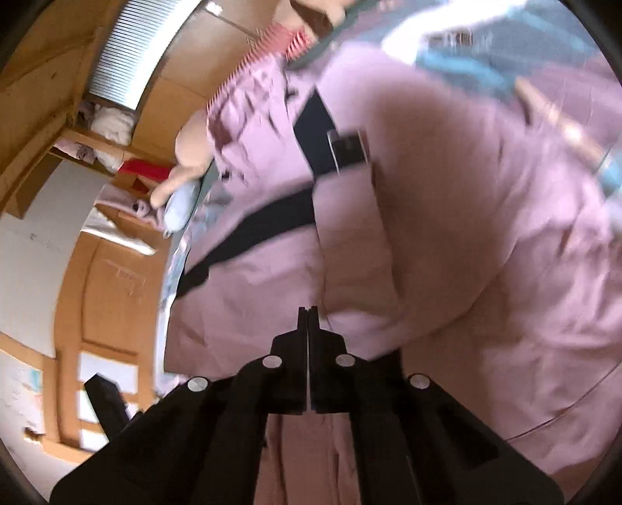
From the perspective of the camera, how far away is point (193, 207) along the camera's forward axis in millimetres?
879

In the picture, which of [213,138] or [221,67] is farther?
[221,67]

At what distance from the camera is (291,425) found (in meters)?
0.163

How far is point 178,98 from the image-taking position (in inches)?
33.51

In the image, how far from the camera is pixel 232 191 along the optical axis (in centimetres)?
38.1

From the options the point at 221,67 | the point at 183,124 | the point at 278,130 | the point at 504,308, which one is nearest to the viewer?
the point at 504,308

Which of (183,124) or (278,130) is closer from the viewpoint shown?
(278,130)

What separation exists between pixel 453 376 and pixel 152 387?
2.922 ft

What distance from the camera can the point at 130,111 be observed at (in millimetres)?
855

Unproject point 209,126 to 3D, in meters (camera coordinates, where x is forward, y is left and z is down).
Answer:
(0.397, 0.192, -0.248)

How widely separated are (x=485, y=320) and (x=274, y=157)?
0.314 meters

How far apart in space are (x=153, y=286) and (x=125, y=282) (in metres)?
0.123

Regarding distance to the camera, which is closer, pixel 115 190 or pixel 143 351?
pixel 143 351

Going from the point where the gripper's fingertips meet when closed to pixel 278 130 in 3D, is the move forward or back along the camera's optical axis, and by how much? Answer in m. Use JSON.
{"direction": "forward", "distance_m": 0.175}

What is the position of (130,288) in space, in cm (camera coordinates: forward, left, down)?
(72.8, 67.7, 13.7)

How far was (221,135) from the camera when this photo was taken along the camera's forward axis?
16.62 inches

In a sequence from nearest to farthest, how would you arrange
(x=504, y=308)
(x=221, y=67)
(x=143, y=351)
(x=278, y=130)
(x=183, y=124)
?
(x=504, y=308) → (x=278, y=130) → (x=143, y=351) → (x=221, y=67) → (x=183, y=124)

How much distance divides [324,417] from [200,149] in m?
0.996

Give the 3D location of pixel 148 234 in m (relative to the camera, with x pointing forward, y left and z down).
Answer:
(0.883, 0.695, -0.082)

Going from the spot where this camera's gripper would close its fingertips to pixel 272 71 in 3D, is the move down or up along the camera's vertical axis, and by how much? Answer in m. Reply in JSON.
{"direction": "up", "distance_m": 0.439}

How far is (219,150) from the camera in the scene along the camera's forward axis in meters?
0.392

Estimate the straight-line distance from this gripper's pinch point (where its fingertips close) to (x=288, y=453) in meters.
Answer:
0.137

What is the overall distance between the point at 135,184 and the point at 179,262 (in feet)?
1.917

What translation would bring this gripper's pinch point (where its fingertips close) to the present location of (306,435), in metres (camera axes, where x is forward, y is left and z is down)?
(0.019, 0.001, 0.107)

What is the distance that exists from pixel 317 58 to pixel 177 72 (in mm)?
766

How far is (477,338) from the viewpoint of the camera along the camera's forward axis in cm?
11.0

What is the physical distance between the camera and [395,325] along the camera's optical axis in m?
0.134
